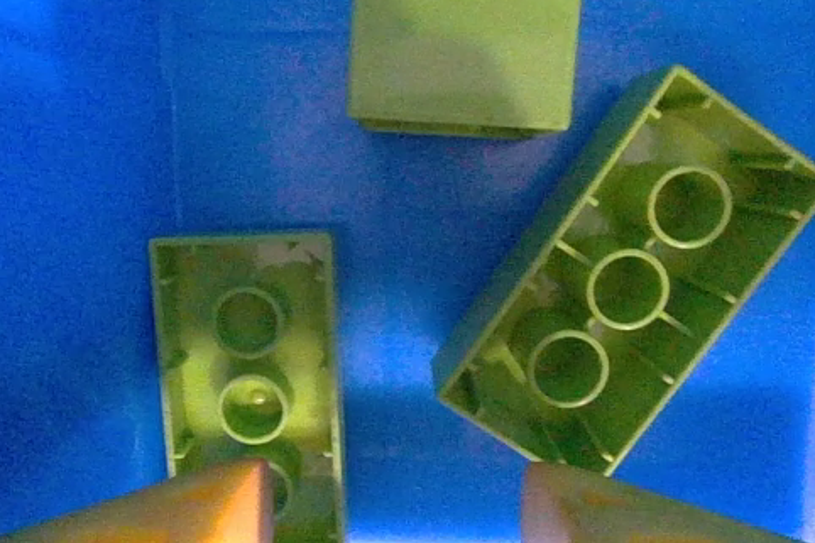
**Question:** From the camera's perspective, should a hand pushing the lime green lego at [683, 200] sideways toward the gripper start on its right or left side?
**Answer:** Right.

**Question:** If you pull the lime green lego at [683, 200] toward the centre of the photo, on which side of it are you, right or left?
**Answer:** Left.

